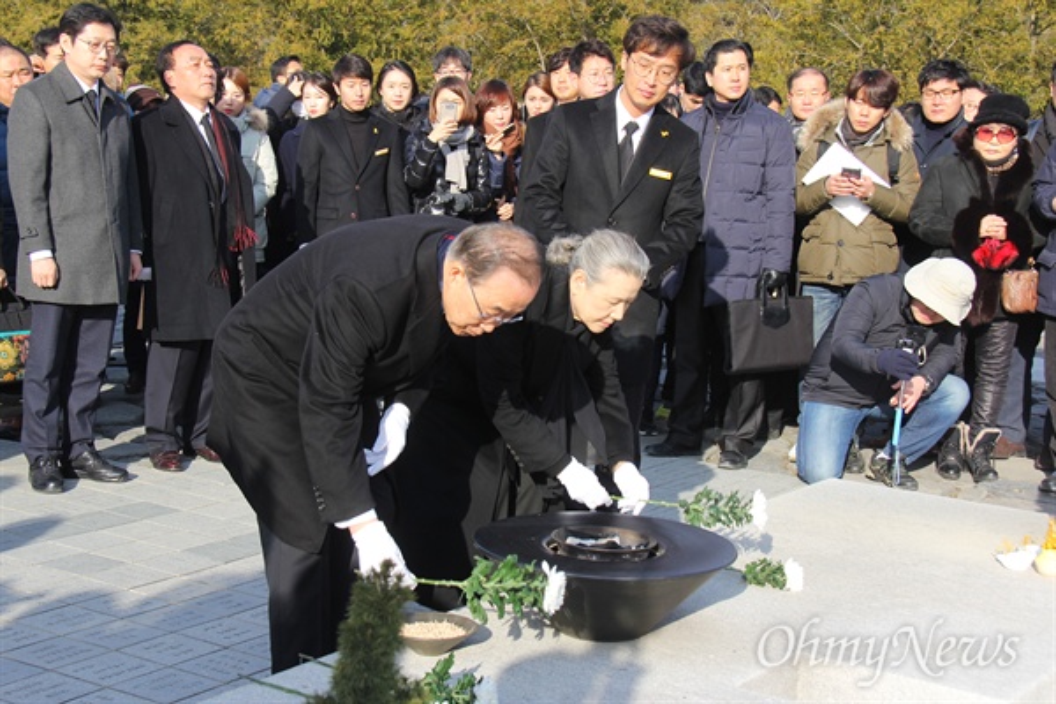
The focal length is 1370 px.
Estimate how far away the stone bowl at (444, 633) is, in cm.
329.5
